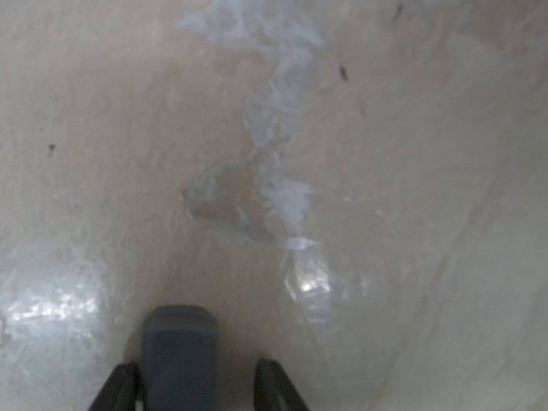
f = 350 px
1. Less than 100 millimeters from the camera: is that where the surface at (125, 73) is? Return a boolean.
true
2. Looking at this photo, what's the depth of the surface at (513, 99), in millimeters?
Approximately 95 millimeters.
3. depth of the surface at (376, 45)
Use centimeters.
The surface at (376, 45) sits about 8.5 centimeters away.
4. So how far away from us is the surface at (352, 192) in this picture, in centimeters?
That's 9.4 centimeters.
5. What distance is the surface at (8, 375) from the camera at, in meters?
0.088 meters from the camera.
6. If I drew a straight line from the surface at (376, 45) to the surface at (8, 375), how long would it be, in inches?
Best guess: 4.9 inches.
